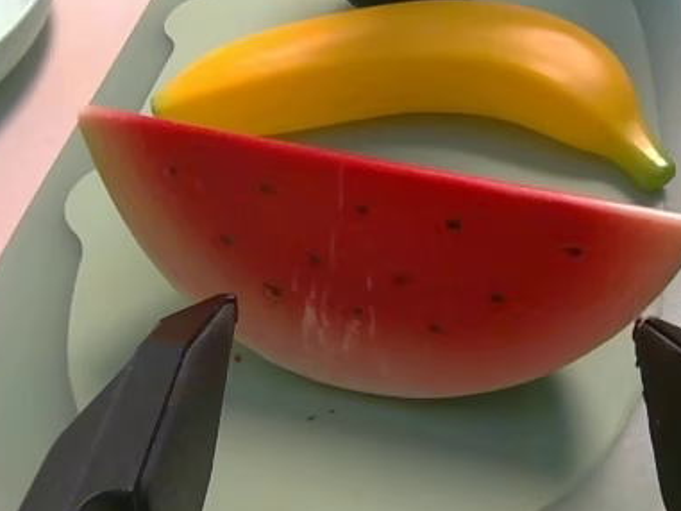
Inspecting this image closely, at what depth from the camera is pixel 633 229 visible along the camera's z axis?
0.132m

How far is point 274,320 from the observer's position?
0.545 feet

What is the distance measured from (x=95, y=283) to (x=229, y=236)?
8.3cm

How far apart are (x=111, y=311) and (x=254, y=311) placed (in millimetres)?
67

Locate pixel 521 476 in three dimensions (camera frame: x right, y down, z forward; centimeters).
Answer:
(4.3, 5.2, 16.3)

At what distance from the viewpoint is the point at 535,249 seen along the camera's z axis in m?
0.138

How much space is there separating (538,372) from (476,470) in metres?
0.029

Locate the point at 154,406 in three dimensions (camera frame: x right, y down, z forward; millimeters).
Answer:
(-23, 19, 90)

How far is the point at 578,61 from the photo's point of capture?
219 mm

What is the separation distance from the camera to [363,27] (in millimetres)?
233

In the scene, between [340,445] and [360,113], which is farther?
[360,113]

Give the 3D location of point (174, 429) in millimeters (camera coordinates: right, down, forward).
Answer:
(-21, 22, 89)

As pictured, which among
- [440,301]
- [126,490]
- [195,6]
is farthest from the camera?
[195,6]

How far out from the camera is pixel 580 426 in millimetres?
169

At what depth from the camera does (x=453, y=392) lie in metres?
0.165

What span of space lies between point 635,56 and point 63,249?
8.37 inches

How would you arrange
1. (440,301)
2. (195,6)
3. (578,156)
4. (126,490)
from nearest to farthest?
(126,490), (440,301), (578,156), (195,6)

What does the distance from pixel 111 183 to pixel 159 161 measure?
0.054ft

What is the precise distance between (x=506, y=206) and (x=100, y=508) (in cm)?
9.1

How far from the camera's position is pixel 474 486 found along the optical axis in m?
0.164

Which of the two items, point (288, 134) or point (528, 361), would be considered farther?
point (288, 134)

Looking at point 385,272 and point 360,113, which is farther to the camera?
point 360,113

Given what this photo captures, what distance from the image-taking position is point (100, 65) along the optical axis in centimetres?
29.8
